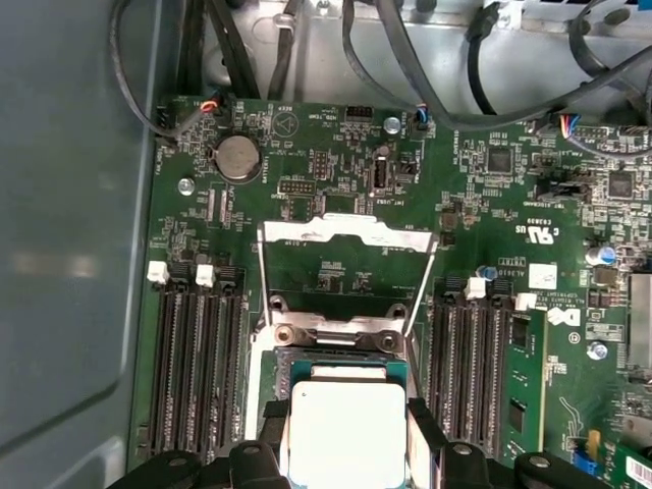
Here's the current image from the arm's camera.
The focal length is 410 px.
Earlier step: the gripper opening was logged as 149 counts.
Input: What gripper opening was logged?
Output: 149 counts
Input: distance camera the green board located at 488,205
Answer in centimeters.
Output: 18.9 cm.
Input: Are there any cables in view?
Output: Yes, several dark cables run across the top.
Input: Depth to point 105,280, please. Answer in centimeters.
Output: 16.0 cm.
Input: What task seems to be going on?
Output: Installing or removing a CPU
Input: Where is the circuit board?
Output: It is mounted inside a grey metal computer case.
